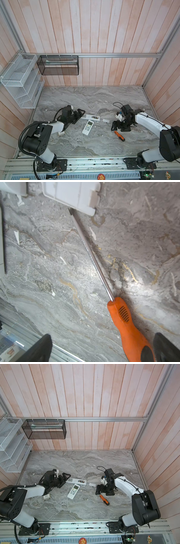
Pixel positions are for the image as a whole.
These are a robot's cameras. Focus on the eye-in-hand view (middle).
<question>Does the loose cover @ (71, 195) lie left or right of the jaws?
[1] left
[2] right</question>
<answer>1</answer>
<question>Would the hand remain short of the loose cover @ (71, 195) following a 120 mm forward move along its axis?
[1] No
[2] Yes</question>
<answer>1</answer>
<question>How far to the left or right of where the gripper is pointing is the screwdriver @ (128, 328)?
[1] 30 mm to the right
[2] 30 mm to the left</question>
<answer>1</answer>
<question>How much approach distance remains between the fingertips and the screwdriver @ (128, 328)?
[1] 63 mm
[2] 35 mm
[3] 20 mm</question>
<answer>3</answer>
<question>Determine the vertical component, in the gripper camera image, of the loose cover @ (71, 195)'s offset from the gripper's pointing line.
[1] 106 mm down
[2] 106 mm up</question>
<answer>2</answer>
